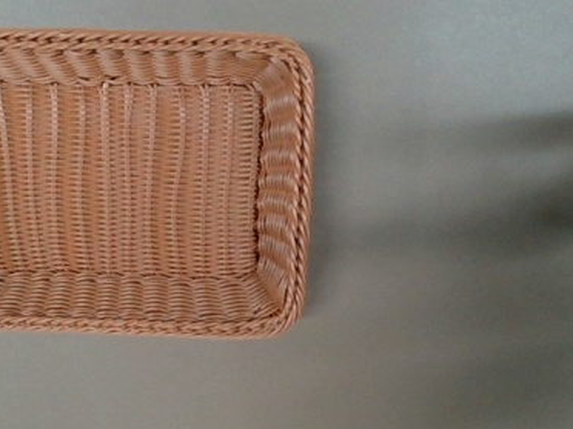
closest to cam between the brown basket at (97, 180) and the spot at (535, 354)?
That's the brown basket at (97, 180).

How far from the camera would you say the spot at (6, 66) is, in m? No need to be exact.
Its depth is about 0.47 m.

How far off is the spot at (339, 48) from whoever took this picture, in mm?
About 528 mm from the camera.

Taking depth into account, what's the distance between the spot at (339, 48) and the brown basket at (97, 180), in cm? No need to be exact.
About 24 cm apart.

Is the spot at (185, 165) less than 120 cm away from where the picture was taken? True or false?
True.

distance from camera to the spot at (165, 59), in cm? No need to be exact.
I'd estimate 47 cm.

